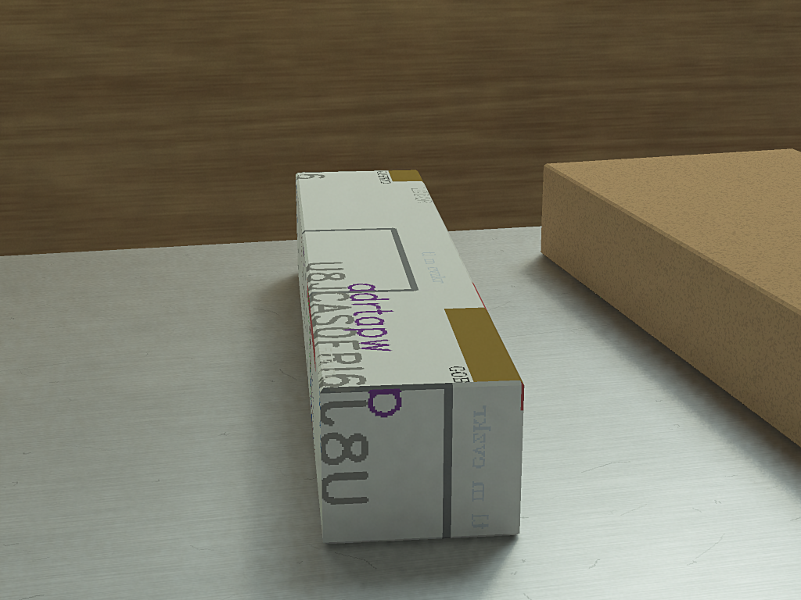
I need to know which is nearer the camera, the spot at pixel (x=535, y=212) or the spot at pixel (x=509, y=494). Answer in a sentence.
Between the spot at pixel (x=535, y=212) and the spot at pixel (x=509, y=494), the one more in the foreground is the spot at pixel (x=509, y=494).
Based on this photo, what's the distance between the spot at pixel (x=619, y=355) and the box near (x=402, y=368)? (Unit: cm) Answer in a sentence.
The box near (x=402, y=368) lies at a distance from the spot at pixel (x=619, y=355) of about 12.6 centimeters.
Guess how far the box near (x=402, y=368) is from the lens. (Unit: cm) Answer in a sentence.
The depth of the box near (x=402, y=368) is 28.7 centimeters.
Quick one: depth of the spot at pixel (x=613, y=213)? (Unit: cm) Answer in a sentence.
Seen from the camera, the spot at pixel (x=613, y=213) lies at a depth of 43.1 centimeters.
